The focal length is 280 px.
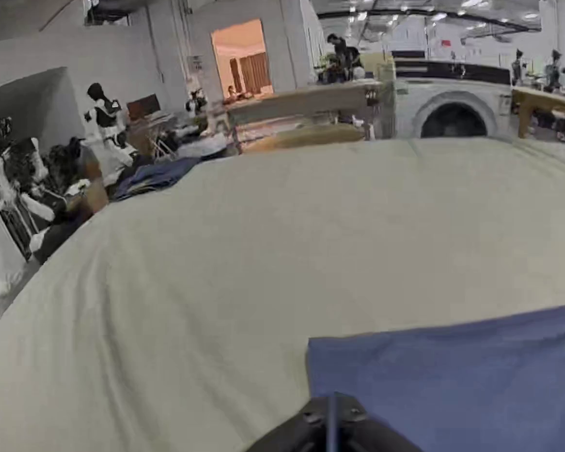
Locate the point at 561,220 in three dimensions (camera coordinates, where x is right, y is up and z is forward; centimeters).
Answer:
(44.0, 3.3, 28.8)

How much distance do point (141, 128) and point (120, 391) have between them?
4842 millimetres

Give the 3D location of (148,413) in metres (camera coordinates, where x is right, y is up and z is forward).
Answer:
(-0.129, -0.158, 0.192)

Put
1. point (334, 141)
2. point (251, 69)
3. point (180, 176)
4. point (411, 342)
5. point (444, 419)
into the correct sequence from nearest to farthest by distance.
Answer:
point (444, 419)
point (411, 342)
point (180, 176)
point (334, 141)
point (251, 69)

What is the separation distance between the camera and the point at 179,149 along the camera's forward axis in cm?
365.8

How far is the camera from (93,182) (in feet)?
8.186

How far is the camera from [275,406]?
0.181 metres

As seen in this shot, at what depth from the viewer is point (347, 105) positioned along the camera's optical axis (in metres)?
1.276

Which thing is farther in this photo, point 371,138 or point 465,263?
point 371,138

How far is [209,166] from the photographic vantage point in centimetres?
90.9

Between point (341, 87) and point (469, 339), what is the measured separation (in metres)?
1.258

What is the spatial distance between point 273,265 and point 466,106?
1.245m

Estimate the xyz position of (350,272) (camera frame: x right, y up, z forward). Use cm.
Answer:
(7.6, -5.1, 29.9)

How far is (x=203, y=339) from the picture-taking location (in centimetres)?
25.7

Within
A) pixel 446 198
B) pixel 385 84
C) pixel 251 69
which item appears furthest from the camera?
pixel 251 69

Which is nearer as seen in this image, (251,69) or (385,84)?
(385,84)

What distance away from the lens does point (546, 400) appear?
0.326 feet

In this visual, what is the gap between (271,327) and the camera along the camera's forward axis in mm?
254

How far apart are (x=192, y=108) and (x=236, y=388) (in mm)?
3635

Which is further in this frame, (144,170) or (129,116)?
(129,116)

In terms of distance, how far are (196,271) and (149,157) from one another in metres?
3.589

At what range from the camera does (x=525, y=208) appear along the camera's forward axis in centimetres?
33.5

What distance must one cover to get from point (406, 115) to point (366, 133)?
1.272ft
